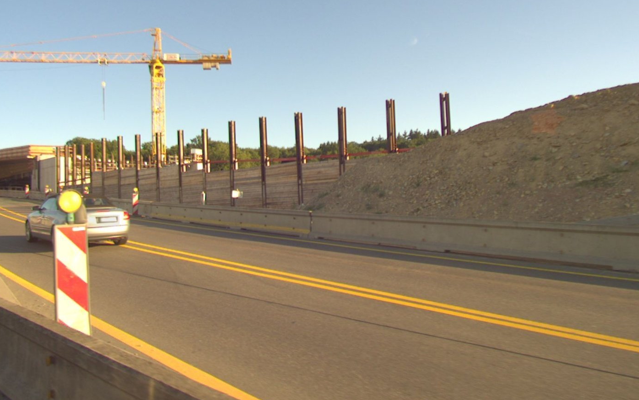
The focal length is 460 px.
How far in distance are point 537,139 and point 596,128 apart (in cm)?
178

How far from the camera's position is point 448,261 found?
9.68 m

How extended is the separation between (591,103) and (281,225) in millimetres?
12307

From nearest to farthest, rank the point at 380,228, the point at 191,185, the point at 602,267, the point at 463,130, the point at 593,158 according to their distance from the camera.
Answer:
1. the point at 602,267
2. the point at 380,228
3. the point at 593,158
4. the point at 463,130
5. the point at 191,185

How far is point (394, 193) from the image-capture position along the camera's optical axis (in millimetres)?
17872

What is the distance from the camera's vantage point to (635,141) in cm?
1454

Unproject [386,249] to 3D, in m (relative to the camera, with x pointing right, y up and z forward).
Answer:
(1.67, -1.20, 11.82)

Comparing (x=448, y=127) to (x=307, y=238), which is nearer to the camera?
(x=307, y=238)

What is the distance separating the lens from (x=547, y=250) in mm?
9527

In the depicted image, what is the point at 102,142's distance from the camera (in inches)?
1705

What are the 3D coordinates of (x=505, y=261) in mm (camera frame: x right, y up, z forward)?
(3848, -1230, 9859)

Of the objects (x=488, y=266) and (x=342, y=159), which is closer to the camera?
(x=488, y=266)

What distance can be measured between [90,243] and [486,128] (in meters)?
15.0

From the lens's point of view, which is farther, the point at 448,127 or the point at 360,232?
the point at 448,127

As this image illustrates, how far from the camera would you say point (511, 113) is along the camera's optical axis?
1957 cm

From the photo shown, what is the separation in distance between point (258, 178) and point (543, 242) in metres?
22.8

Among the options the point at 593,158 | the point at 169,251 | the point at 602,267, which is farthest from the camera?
the point at 593,158

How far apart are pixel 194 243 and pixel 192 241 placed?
1.56 feet

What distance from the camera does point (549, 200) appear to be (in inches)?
548

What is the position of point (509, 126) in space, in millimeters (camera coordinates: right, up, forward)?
(7237, 2762, 18033)

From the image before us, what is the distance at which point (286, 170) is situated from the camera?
2900 cm

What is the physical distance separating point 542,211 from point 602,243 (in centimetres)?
488

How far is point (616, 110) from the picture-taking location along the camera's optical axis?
52.9 feet
